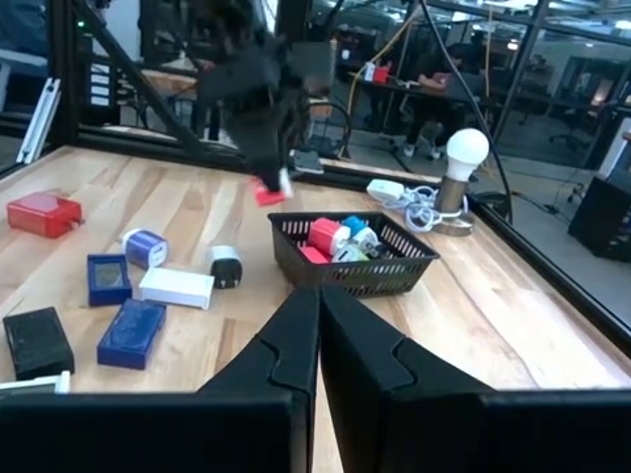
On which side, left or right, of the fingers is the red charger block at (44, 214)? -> Pretty sure it's left.
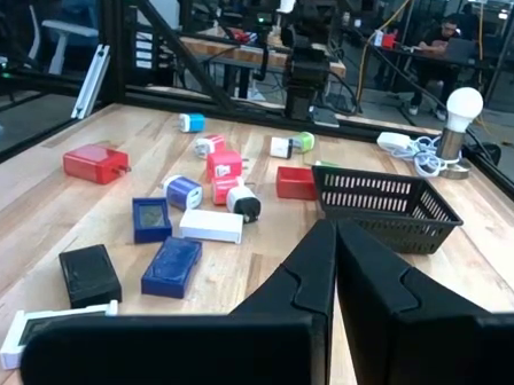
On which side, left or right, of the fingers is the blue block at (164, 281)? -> Pretty sure it's left.
